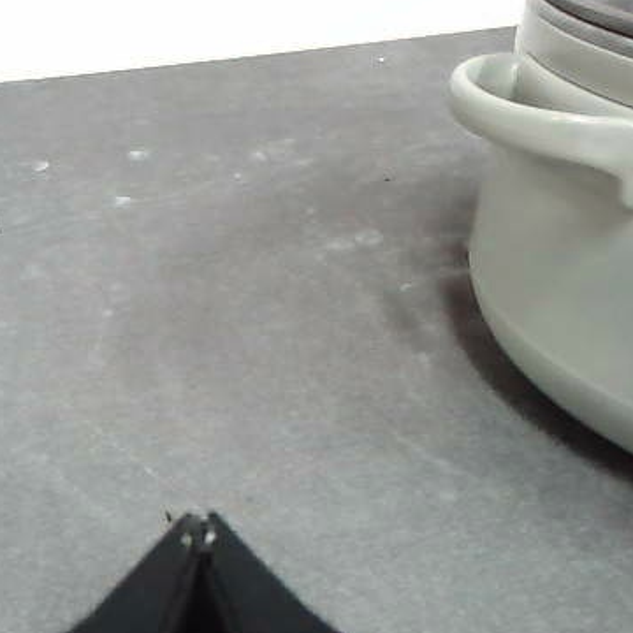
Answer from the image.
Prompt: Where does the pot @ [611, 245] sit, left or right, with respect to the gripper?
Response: right

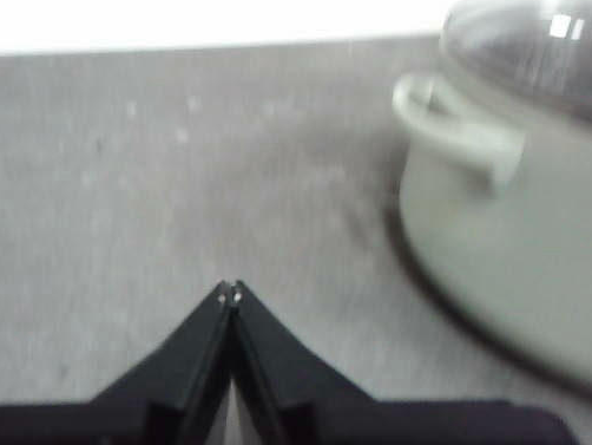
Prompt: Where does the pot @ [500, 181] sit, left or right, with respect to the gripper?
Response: right

